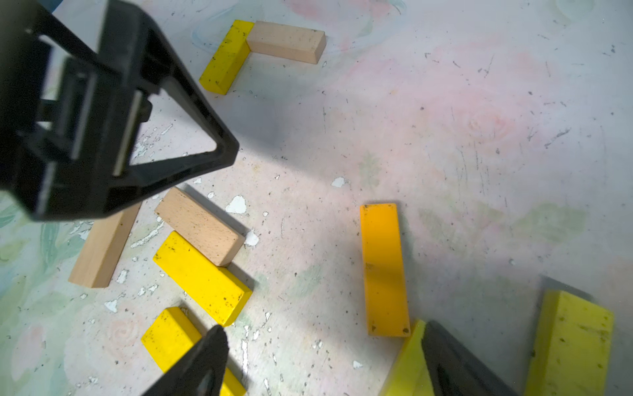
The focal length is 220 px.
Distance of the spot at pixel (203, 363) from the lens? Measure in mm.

77

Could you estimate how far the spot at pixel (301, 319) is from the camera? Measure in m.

0.179

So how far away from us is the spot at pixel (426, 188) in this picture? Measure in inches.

7.6

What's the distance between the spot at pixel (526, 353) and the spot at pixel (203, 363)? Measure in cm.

20.1

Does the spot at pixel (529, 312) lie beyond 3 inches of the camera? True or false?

True.

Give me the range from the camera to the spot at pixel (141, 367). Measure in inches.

7.4

